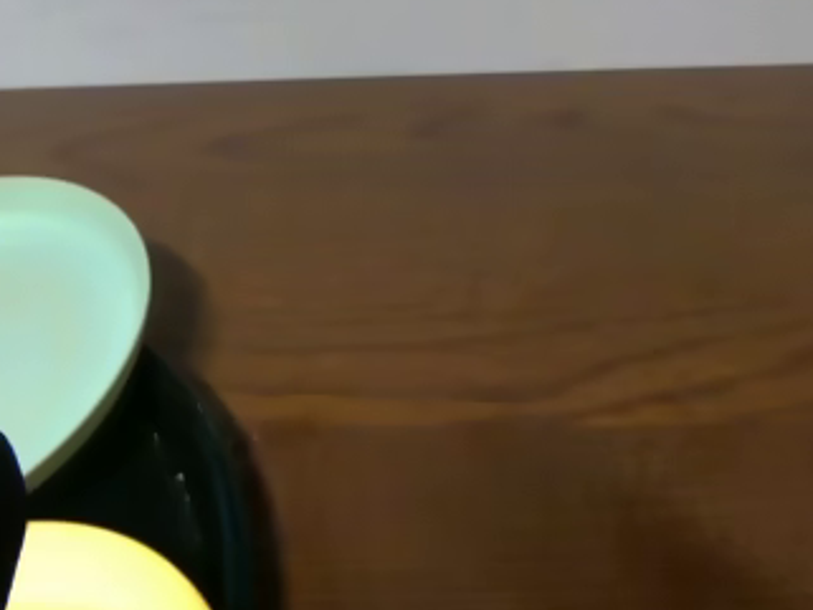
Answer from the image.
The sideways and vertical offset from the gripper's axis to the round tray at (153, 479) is 3.6 in to the left and 5.8 in down.
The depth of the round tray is 11.6 in.
